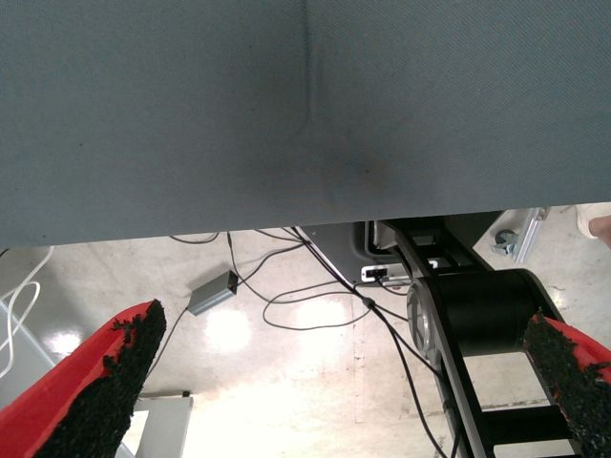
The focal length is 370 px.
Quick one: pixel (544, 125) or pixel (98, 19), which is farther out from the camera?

pixel (544, 125)

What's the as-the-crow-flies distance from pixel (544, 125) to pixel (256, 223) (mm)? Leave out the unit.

175

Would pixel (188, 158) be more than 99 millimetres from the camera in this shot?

Yes

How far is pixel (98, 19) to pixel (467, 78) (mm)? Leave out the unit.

175

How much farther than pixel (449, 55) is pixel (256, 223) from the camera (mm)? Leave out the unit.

53

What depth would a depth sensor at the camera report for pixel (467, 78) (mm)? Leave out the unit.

188

